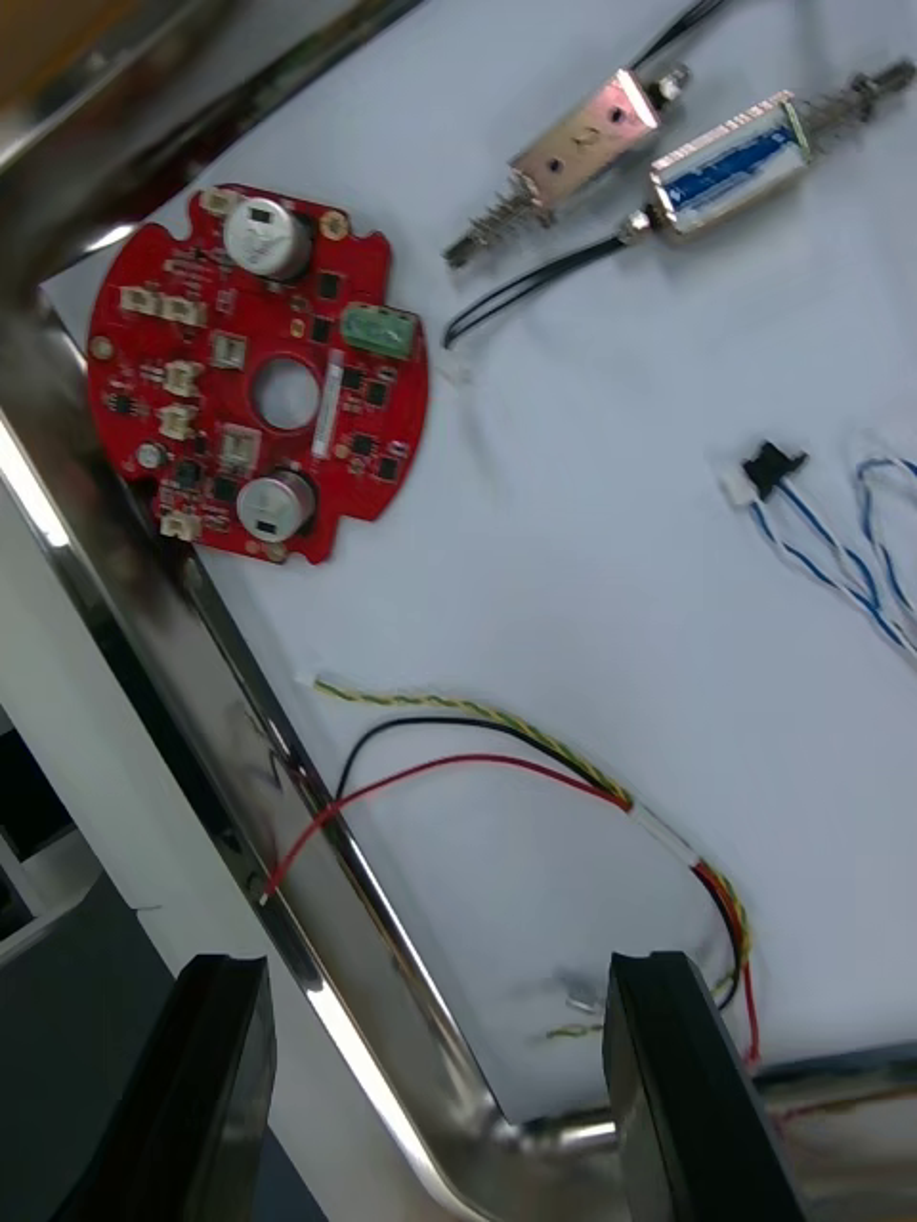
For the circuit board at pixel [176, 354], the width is 0.09 m.
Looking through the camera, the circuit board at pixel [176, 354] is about 0.19 m away.
